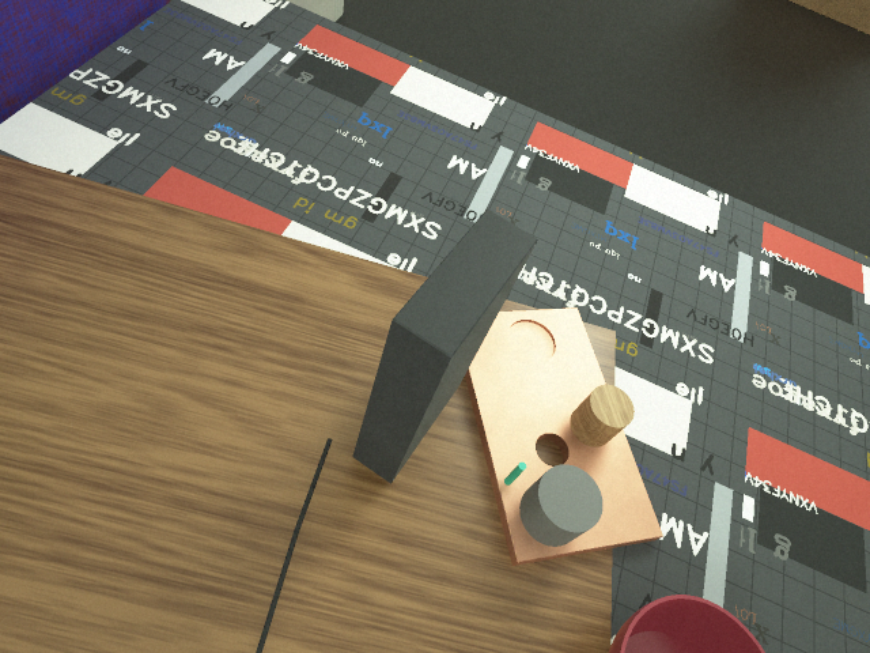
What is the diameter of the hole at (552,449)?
2.7 cm.
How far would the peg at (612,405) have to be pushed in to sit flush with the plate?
3.8 cm.
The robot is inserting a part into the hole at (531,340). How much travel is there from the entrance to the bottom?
0.4 cm.
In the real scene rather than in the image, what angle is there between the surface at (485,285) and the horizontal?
0°.
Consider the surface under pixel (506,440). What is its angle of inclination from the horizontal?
0°.
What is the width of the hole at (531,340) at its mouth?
4.3 cm.
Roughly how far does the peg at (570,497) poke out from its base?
3.8 cm.
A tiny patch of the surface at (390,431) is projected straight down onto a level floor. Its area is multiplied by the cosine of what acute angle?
90°.
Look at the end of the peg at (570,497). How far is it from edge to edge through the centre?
4.6 cm.
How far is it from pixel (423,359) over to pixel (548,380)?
22.3 cm.
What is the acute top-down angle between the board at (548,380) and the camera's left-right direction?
78°.
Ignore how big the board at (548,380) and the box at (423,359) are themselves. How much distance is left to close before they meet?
0.8 cm.
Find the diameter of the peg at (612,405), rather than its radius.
3.5 cm.
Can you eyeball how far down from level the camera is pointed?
55°.
